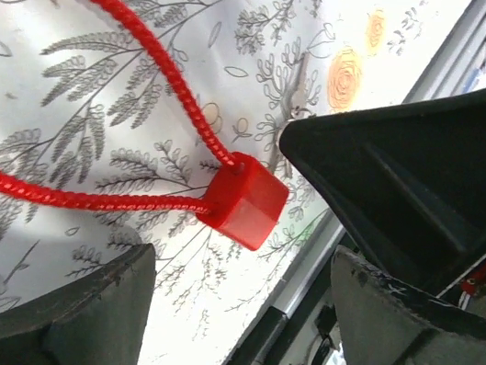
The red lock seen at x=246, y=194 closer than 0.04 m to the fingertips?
yes

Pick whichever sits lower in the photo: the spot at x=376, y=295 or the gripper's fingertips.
the spot at x=376, y=295

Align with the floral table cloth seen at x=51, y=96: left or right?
left

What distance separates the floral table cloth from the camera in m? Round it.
about 0.11 m

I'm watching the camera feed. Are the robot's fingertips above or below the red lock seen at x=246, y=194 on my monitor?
below

